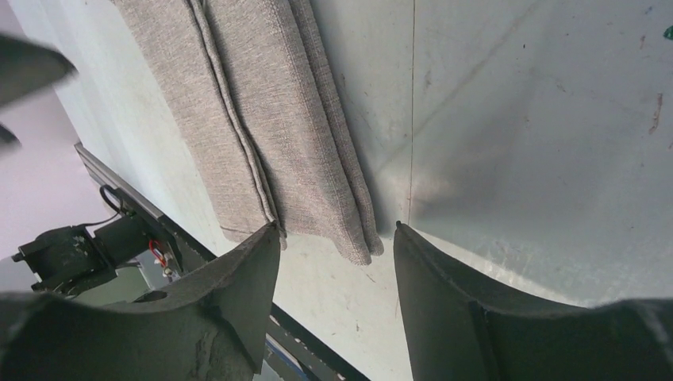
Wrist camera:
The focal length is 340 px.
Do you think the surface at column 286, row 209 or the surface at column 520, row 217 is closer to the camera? Pretty sure it's the surface at column 520, row 217.
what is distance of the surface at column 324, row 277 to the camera Approximately 23.1 cm.
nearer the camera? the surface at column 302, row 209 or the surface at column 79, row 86 Going with the surface at column 302, row 209.
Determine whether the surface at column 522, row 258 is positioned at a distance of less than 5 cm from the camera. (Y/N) N
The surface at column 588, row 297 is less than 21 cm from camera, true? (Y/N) Y
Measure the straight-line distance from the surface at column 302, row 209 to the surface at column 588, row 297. It's about 13.6 cm.
